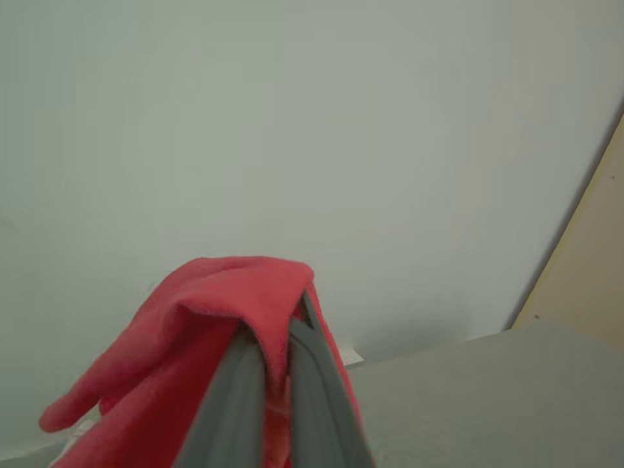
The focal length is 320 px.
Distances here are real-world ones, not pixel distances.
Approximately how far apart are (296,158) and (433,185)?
26.5cm

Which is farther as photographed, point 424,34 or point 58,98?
point 424,34

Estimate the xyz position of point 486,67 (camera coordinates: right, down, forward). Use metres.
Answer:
(0.263, -0.253, 0.515)

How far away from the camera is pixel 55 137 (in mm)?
278

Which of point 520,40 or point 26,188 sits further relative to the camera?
point 520,40

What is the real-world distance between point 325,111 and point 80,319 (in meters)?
0.393

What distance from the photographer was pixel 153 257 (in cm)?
36.4

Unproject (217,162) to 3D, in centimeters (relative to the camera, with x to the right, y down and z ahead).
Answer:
(-10.9, -8.2, 35.9)

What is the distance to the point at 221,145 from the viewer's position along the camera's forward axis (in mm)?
355

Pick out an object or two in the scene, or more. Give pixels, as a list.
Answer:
- bright red garment (219, 293)

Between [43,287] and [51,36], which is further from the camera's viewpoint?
[43,287]

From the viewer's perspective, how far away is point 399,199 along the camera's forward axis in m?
0.531

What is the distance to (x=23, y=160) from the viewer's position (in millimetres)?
271

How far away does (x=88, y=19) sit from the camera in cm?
26.2

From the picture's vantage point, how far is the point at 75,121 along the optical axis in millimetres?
283

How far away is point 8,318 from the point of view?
1.003 ft

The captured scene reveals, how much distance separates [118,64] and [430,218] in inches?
19.98

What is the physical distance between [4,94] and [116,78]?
0.311 feet
